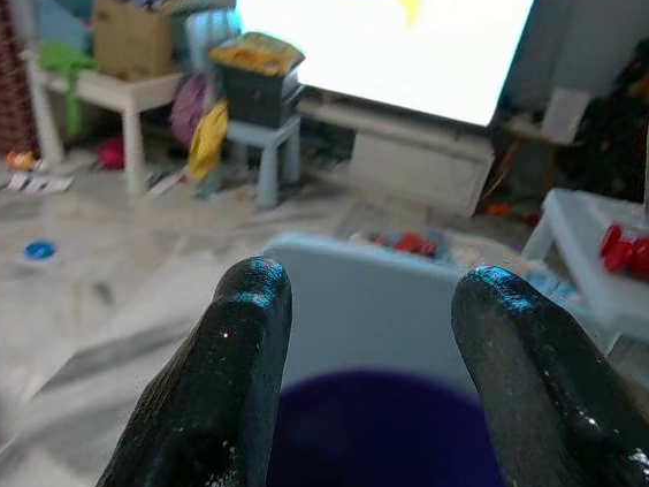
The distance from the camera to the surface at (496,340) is 3.1 in.
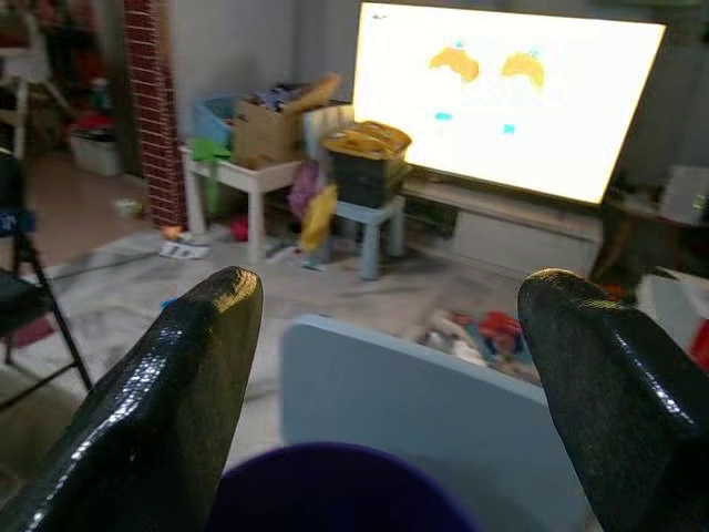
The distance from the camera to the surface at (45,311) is 36.6 in.
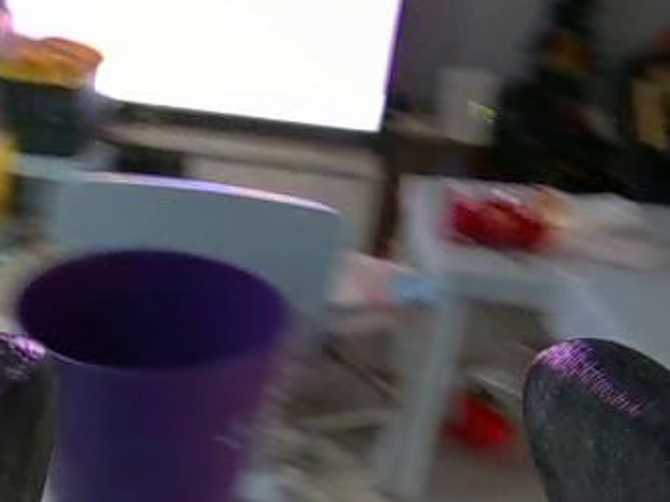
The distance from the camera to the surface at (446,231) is 56.0 in.
